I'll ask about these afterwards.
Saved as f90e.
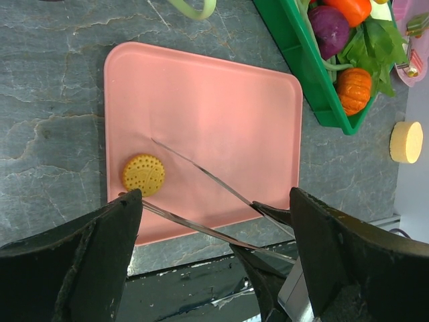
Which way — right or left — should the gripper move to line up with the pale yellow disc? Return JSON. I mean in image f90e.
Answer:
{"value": "left"}
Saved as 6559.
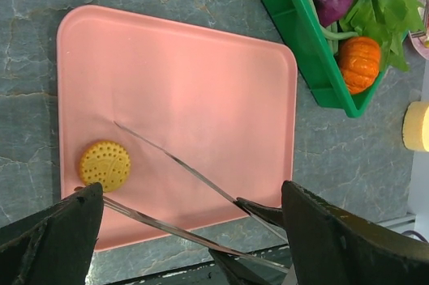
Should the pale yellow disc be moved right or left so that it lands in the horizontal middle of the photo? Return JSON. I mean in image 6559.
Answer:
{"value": "right"}
